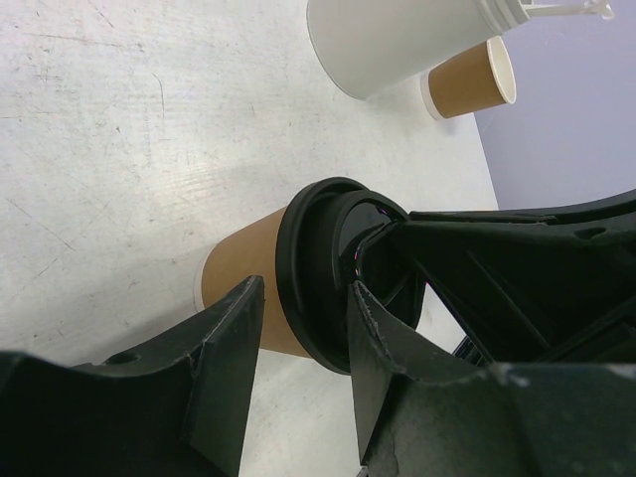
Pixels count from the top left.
Prompt: Check the distance from my fingertips to the kraft-brown paper cup at x=473, y=81. Answer in a sentence.
Response: The gap from the gripper tips to the kraft-brown paper cup at x=473, y=81 is around 40.5 cm.

